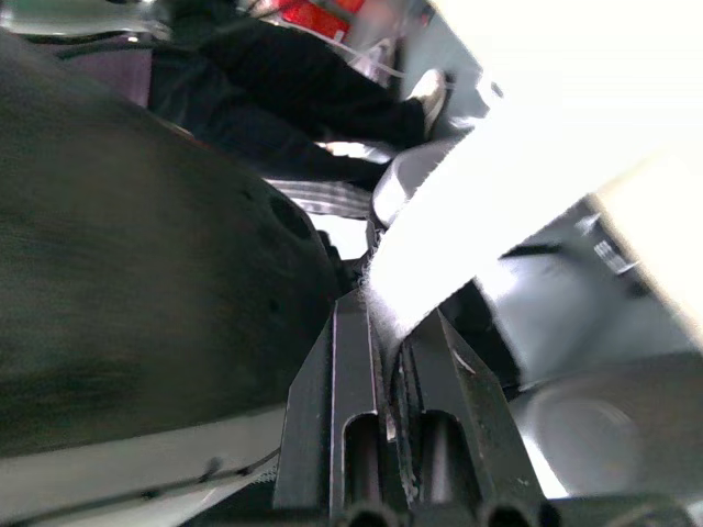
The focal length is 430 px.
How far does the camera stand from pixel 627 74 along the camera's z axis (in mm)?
87

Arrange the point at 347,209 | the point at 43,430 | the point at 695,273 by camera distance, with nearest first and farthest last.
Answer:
the point at 43,430 < the point at 695,273 < the point at 347,209

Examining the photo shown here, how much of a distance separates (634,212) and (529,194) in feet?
0.405

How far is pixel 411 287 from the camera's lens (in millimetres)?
70

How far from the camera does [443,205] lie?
0.217 feet

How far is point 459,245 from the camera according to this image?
64mm

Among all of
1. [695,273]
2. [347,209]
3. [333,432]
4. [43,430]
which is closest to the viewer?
[333,432]

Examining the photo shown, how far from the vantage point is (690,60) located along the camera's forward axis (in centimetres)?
11.6

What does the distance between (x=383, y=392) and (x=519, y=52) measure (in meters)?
0.188

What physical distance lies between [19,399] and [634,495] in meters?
0.110

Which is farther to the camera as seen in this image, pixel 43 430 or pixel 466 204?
pixel 43 430

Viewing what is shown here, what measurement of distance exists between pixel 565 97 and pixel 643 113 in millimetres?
23

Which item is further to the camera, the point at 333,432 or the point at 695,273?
the point at 695,273

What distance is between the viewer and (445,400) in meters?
0.064

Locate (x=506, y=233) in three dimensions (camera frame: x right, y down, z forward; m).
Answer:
(0.023, -0.005, 0.063)

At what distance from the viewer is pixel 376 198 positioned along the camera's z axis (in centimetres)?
48.3

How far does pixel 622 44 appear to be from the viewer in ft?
0.509

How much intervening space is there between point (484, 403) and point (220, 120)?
31.90 inches

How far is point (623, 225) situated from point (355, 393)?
0.144 m

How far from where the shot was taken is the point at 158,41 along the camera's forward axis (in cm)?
27.7

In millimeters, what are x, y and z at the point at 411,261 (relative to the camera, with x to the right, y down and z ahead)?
(10, -1, 69)

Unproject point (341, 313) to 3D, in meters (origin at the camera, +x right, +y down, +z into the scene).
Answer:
(-0.002, 0.009, 0.081)

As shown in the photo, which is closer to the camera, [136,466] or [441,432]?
[441,432]
